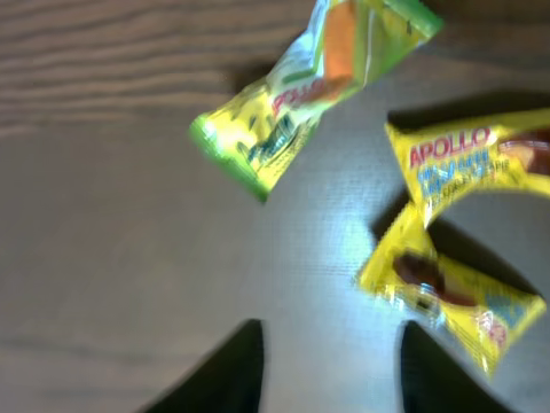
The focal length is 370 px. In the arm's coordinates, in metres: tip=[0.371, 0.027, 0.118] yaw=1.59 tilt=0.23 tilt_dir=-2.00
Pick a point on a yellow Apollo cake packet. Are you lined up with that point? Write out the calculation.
Yellow Apollo cake packet: pixel (488, 311)
Spot straight below the gripper: (373, 190)
Offset right in the picture ≈ 0.065 m
Offset up in the picture ≈ -0.052 m
Picture right, in the arm's axes = (cos(yaw), sin(yaw)) = (cos(1.59), sin(1.59)) = (-0.019, 1.000)
Picture up, in the arm's axes = (-sin(yaw), cos(yaw)) = (-1.000, -0.019)
Move = offset right · picture right + offset up · picture up = 0.065 · (-0.019, 1.000) + (-0.052) · (-1.000, -0.019) = (0.051, 0.066) m
Target = tip + move = (0.371, 0.027) + (0.051, 0.066) = (0.422, 0.093) m
Distance to move = √(0.051² + 0.066²) = 0.083 m
Lined up (within 0.02 m)? 0.083 ≥ 0.02, so no
